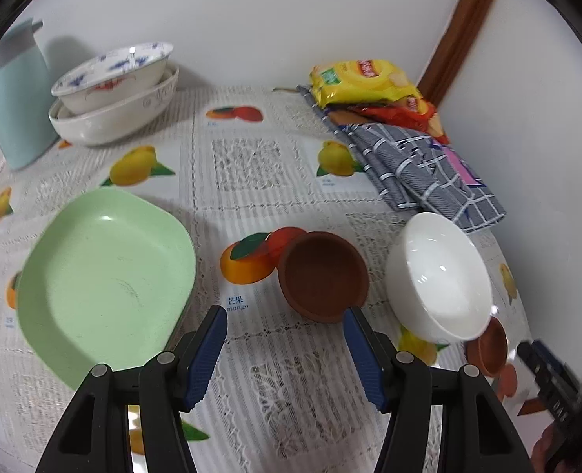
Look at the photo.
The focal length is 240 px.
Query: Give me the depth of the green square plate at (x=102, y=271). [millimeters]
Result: I'd say 143 millimeters.
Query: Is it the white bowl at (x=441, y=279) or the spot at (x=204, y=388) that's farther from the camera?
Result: the white bowl at (x=441, y=279)
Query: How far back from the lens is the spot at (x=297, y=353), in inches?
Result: Approximately 6.5 inches.
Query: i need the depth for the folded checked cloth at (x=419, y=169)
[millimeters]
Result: Close to 245 millimeters.
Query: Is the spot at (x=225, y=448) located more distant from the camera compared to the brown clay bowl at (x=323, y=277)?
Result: no
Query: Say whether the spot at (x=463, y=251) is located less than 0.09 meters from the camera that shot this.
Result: no
